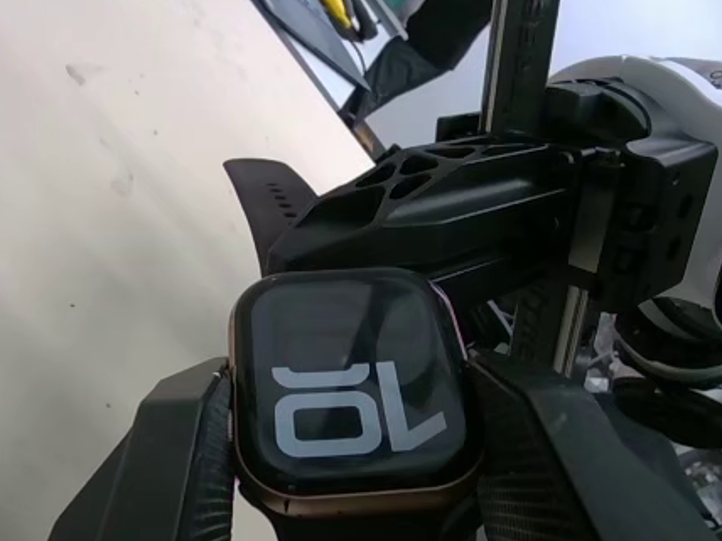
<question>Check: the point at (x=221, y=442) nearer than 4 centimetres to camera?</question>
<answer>no</answer>
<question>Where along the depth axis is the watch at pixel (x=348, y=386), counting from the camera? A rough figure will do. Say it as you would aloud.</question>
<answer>nine centimetres</answer>
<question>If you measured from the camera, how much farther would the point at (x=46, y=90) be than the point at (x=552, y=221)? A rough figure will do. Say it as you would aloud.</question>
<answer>eleven centimetres</answer>
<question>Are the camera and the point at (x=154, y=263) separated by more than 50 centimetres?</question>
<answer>no</answer>
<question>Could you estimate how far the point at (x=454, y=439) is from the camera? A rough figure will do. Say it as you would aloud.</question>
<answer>nine centimetres</answer>
